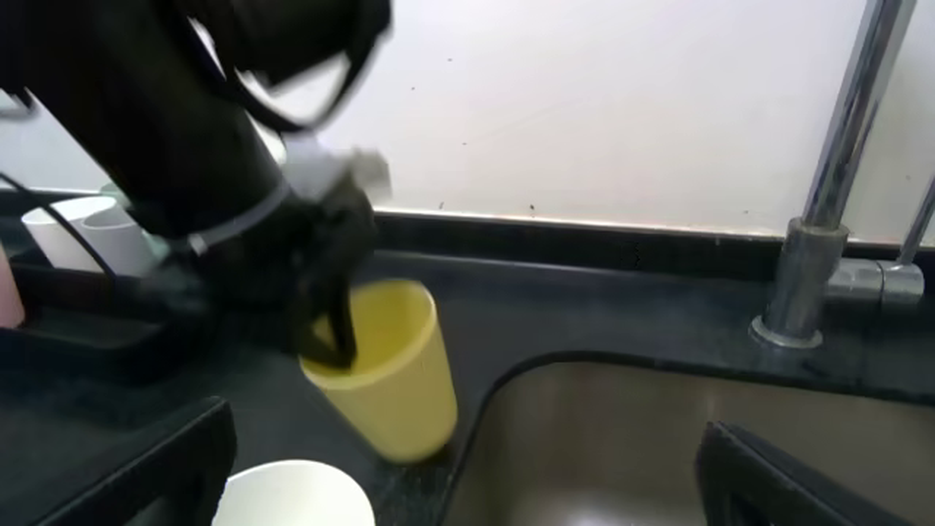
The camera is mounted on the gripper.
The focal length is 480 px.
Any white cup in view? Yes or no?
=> Yes
